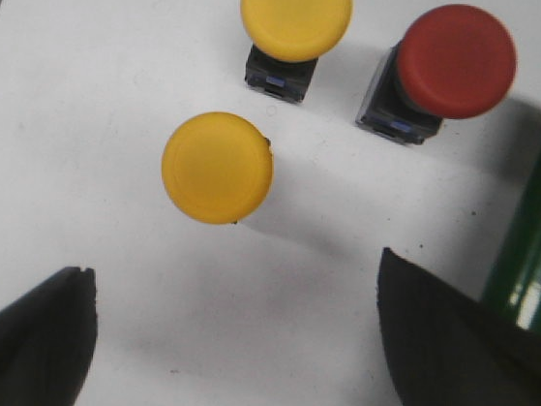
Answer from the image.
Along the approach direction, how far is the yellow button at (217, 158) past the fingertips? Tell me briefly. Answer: Something like 56mm.
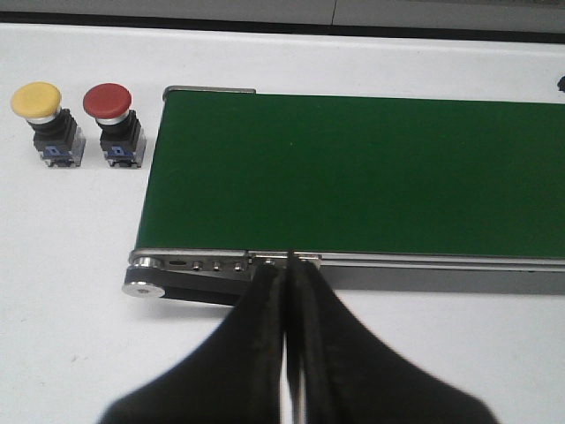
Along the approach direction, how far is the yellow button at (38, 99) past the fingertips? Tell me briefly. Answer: Something like 267mm.
